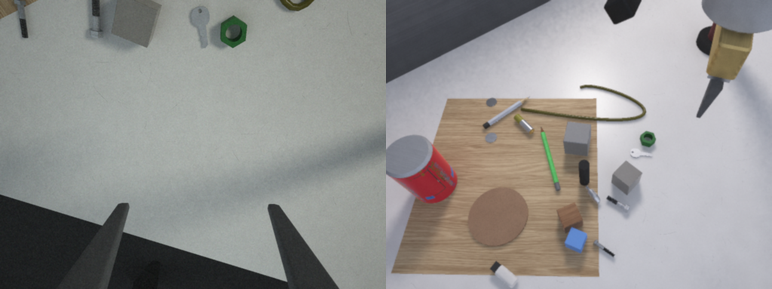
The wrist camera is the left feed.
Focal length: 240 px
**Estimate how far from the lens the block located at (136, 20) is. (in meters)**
About 0.225 m

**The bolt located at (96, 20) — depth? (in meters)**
About 0.249 m

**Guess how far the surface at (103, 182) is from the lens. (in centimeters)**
About 40.2 cm

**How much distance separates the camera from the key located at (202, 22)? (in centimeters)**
About 25.5 cm

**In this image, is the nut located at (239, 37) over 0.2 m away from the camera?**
Yes

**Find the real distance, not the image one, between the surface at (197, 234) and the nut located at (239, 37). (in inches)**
About 14.8 in

